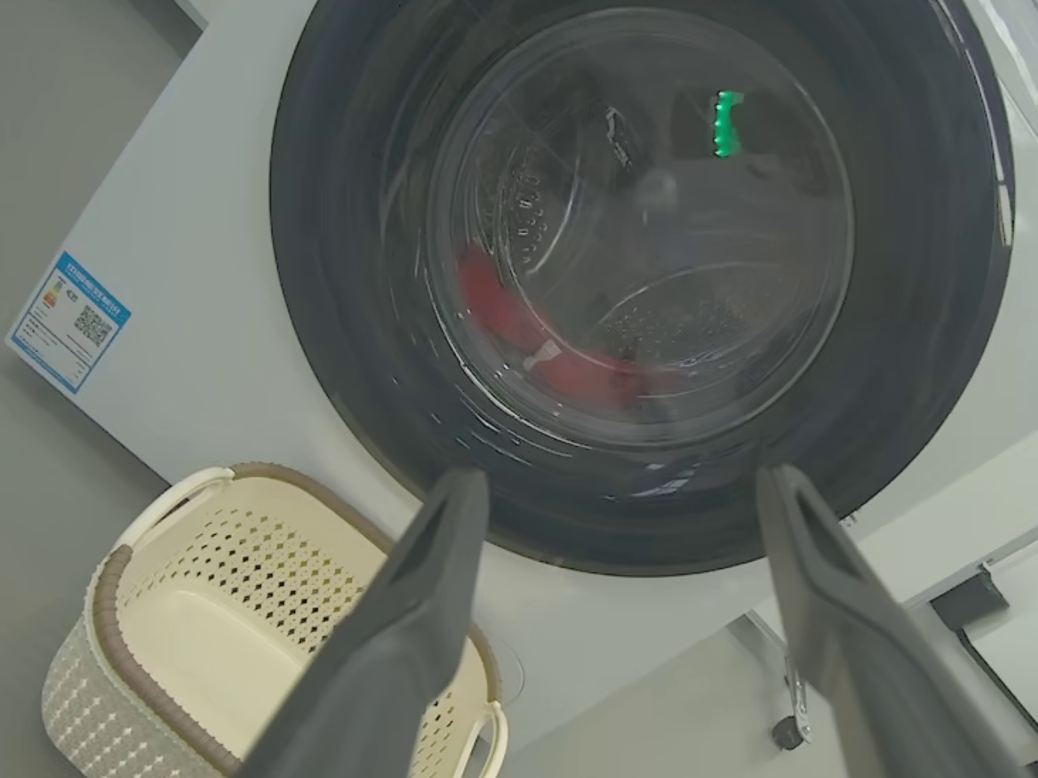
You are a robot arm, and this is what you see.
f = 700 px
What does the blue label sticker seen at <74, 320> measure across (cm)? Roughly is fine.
6 cm.
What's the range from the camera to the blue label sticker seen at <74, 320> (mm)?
478 mm.
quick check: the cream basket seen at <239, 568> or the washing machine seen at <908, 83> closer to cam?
The washing machine.
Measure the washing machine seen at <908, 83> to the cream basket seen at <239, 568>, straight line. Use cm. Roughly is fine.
55 cm.
